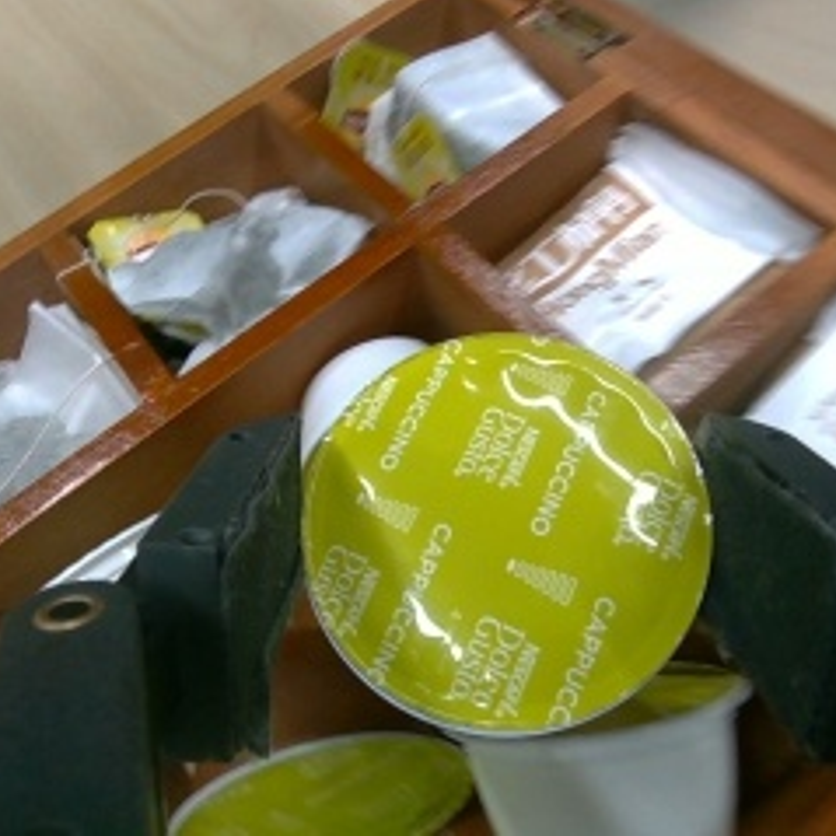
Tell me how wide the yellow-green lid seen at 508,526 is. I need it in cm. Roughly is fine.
~5 centimeters.
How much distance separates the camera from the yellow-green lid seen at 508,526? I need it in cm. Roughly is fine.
~9 centimeters.
